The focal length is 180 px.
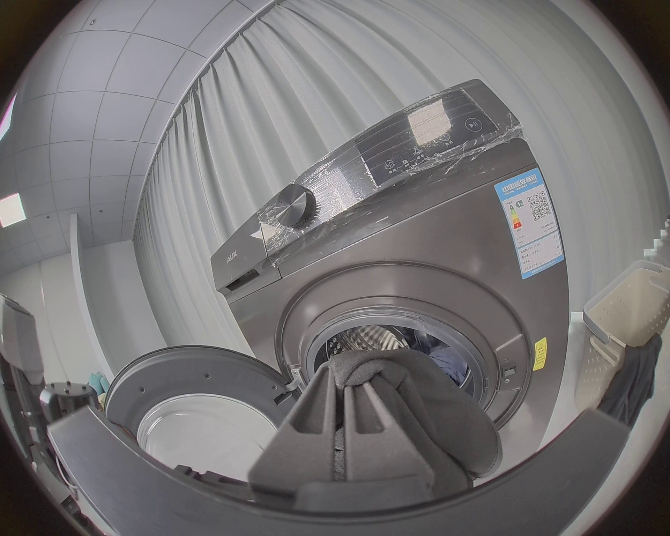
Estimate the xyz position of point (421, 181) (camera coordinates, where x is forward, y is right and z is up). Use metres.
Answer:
(0.169, 0.090, 0.090)

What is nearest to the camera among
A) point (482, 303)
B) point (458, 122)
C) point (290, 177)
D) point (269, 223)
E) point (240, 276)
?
point (458, 122)

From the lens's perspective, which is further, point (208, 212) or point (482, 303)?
point (208, 212)

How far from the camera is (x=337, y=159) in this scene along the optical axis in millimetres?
207

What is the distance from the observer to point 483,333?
184 millimetres

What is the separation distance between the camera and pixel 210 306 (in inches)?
50.72

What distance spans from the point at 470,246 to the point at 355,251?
0.436 feet

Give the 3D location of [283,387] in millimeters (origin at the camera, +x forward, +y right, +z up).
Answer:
(315, -105, -240)

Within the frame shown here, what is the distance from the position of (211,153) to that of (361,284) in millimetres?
1491

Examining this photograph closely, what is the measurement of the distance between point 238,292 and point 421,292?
33.9 cm

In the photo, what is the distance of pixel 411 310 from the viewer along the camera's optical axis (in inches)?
8.71

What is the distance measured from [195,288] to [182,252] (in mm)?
373

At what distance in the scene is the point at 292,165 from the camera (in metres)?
0.790

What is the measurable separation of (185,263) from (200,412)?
5.547 feet

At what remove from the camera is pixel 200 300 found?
1.366m

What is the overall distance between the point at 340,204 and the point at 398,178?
0.236 ft

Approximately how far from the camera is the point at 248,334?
0.372 meters

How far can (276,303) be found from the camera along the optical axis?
0.304 meters

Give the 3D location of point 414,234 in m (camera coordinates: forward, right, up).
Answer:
(0.189, 0.087, 0.037)

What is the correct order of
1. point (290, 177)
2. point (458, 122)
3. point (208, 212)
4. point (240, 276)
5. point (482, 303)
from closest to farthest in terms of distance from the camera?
point (458, 122) → point (482, 303) → point (240, 276) → point (290, 177) → point (208, 212)

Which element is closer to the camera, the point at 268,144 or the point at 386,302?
the point at 386,302

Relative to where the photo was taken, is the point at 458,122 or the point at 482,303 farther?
the point at 482,303

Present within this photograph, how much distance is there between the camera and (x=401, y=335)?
0.525 meters
